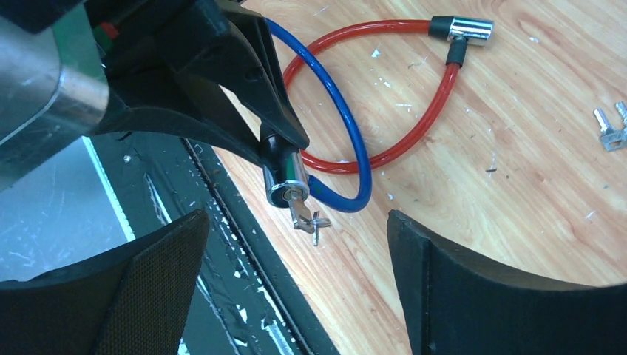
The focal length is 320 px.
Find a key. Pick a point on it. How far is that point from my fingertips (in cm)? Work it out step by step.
Where the fingertips would meet: pixel (298, 217), depth ≈ 14.9 cm
Key: pixel (612, 138), depth ≈ 28.9 cm
Ahead = object depth - fingertip depth = 28.9 - 14.9 = 14.0 cm
Right of the fingertips ≈ 28.3 cm
Down from the fingertips ≈ -5.3 cm
Straight-line distance = √(ahead² + right² + down²) = √(14.0² + 28.3² + (-5.3)²) = 32.0 cm
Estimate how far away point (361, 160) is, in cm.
32.5
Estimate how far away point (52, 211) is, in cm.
44.5
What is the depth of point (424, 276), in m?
0.099
